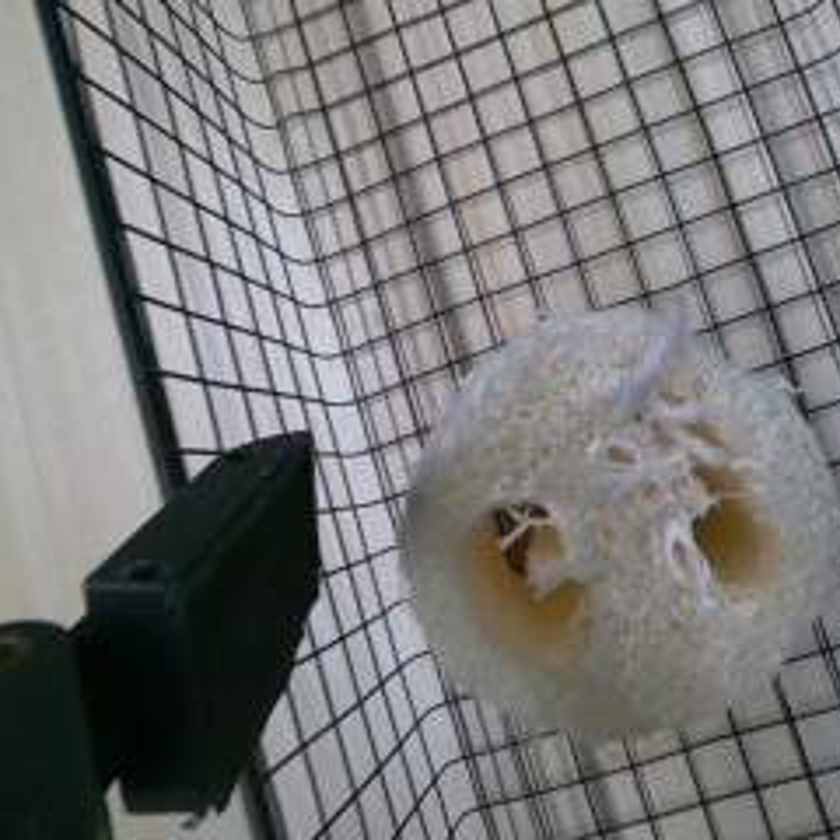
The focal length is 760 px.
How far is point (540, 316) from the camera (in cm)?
18.9
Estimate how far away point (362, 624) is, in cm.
19.0
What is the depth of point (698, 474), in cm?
10.2
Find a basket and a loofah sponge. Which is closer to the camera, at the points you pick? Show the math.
Basket: pixel (393, 176), depth ~ 19.8 cm
Loofah sponge: pixel (624, 540), depth ~ 10.4 cm
Depths: 10.4 < 19.8
Answer: loofah sponge
